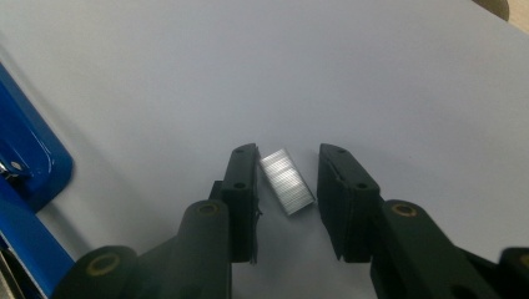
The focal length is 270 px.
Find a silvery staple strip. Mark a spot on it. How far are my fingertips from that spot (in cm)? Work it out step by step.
Where the fingertips would meet: at (285, 164), depth ≈ 11.2 cm
Silvery staple strip: at (288, 186), depth ≈ 10.5 cm
Forward = object depth - fingertip depth = 10.5 - 11.2 = -0.7 cm
Right of the fingertips ≈ 0.1 cm
Down from the fingertips ≈ 0.8 cm
Straight-line distance = √(forward² + right² + down²) = √((-0.7)² + 0.1² + 0.8²) = 1.1 cm
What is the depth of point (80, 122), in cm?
12.2
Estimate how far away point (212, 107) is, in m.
0.120
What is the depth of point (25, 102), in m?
0.121
